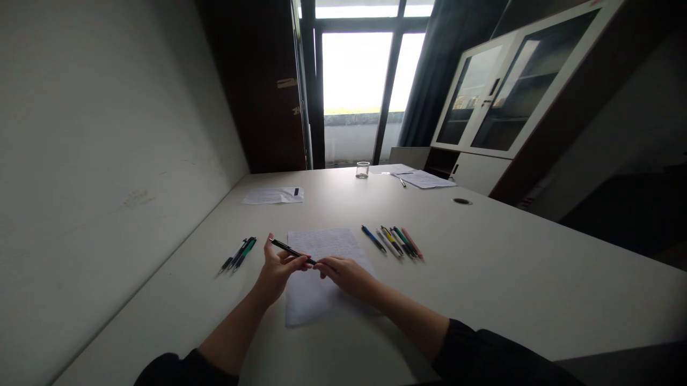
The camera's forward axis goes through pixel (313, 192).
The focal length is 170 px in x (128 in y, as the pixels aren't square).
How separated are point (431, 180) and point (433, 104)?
1.551 meters

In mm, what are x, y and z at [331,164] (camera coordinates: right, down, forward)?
(359, -753, 3414)

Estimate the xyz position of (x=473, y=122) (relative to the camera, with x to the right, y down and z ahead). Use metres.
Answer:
(1.363, -0.789, 1.424)

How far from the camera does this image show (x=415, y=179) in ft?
3.053

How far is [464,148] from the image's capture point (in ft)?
5.131

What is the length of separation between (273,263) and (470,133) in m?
2.079

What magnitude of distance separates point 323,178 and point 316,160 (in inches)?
46.12

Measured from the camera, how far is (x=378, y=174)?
1.070 meters

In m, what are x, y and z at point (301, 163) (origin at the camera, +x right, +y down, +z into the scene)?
(-0.108, -0.324, 1.442)

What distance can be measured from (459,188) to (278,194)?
87.7 cm

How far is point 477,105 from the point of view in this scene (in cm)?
133.4

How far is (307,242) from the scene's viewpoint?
509 mm

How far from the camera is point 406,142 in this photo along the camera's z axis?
208.6 cm

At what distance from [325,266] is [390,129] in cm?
255.7

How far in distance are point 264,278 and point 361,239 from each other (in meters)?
0.306

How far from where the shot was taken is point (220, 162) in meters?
0.855

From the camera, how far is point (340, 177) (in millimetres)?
1090

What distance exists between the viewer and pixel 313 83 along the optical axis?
1645 millimetres
